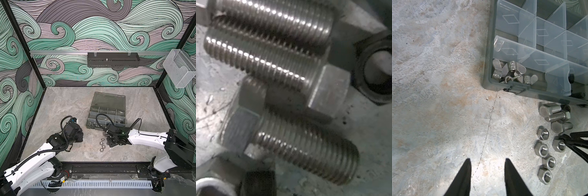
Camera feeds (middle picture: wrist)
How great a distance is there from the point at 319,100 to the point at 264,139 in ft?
0.075

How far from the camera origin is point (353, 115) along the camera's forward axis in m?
0.109

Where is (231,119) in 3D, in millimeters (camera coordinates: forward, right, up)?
(84, -20, -6)

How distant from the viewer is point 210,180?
10.2cm

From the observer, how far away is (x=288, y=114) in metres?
0.096

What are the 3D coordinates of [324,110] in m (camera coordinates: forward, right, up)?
(0.084, 0.009, -0.003)

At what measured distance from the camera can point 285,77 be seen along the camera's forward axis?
87mm

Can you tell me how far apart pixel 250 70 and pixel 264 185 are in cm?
4.0

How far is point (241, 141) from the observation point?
8.7 centimetres

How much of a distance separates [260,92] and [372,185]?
6.0cm

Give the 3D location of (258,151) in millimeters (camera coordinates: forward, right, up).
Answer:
(113, -15, -20)

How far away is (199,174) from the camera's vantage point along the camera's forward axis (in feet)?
0.342

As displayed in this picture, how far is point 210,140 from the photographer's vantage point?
0.111m

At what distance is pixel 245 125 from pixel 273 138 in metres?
0.012

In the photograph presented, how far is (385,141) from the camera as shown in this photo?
113 millimetres

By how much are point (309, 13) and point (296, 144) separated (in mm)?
41

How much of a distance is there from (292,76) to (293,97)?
0.45 inches

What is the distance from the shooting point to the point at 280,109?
0.095 m
